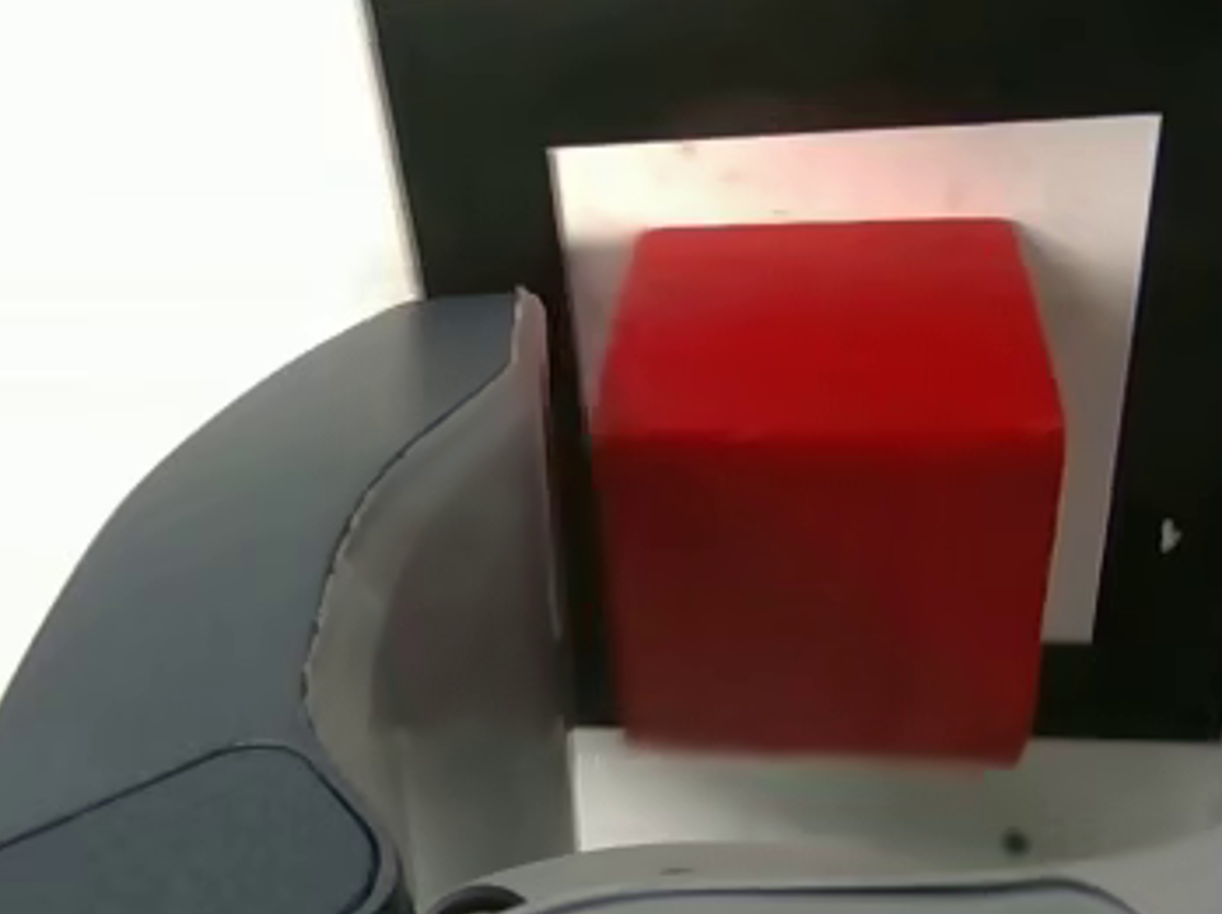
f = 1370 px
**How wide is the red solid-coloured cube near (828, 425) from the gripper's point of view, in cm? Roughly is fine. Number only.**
4

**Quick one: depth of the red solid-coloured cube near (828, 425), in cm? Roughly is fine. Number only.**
12

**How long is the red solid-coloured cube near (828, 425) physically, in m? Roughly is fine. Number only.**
0.05

